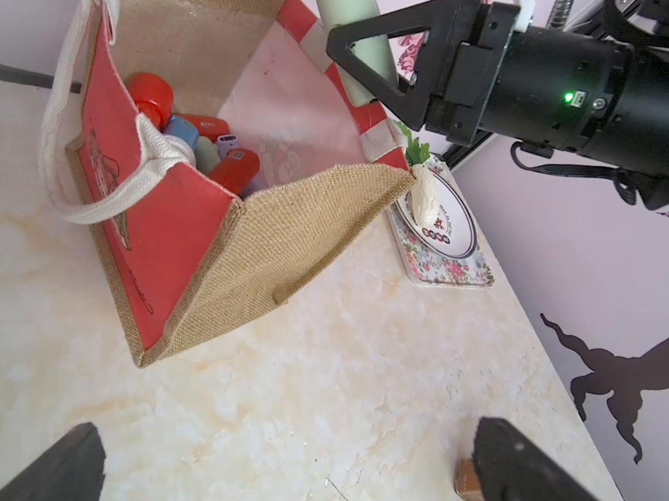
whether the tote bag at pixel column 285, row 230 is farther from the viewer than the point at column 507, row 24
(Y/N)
Y
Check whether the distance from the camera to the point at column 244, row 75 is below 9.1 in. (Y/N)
N
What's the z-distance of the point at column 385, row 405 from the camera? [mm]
508 mm
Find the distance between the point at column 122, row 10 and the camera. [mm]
291 mm
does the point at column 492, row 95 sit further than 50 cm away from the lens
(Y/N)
N
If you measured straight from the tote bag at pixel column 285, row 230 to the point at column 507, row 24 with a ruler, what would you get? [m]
0.172 m
